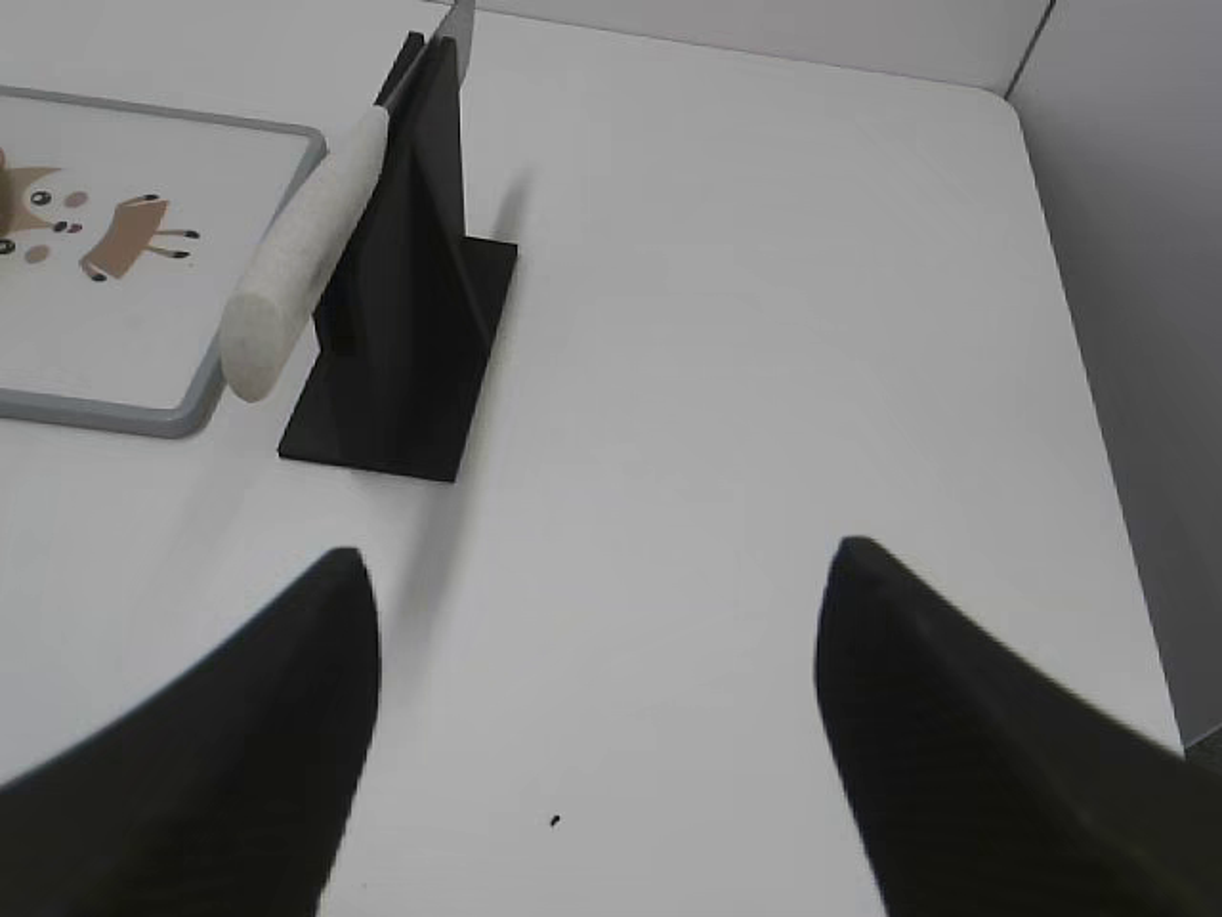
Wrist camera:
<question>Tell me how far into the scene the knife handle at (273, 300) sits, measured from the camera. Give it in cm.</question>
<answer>Roughly 26.2 cm.</answer>
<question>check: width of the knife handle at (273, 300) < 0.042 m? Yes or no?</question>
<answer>Yes.</answer>
